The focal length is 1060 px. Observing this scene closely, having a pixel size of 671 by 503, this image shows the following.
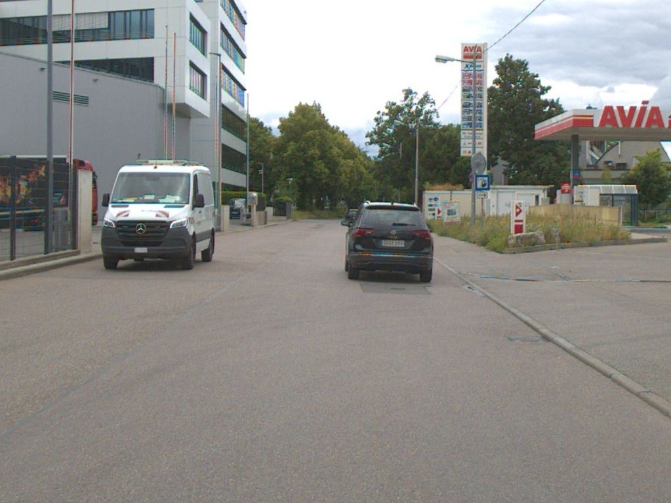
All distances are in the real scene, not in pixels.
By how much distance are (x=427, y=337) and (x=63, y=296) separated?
6.61 meters

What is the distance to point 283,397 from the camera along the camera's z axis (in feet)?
28.5

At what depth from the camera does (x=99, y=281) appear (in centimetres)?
2012

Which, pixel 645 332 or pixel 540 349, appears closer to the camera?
pixel 540 349

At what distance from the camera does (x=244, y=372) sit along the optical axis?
393 inches

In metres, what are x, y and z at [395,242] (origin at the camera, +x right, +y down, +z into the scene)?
(1.25, -0.18, 21.72)

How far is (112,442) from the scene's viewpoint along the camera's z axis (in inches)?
271

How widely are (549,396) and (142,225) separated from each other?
1585 cm

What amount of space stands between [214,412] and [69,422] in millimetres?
1054

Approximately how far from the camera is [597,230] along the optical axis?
122 ft

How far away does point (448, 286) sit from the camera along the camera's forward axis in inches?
824

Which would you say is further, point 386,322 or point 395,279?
point 395,279

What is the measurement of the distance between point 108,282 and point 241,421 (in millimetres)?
12521

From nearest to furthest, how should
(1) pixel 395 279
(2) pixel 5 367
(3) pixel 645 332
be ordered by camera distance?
1. (2) pixel 5 367
2. (3) pixel 645 332
3. (1) pixel 395 279

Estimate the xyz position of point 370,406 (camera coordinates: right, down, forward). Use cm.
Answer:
(28, 116, 840)

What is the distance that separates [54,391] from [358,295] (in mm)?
10099

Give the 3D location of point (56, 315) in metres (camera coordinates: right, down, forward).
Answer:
(-3.69, 0.80, 14.23)

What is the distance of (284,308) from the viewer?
51.8ft

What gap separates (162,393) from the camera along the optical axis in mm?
8704

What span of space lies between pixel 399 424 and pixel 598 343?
550 centimetres

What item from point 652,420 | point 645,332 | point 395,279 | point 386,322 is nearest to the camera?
point 652,420

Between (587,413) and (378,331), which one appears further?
(378,331)

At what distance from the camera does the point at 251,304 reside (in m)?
16.2
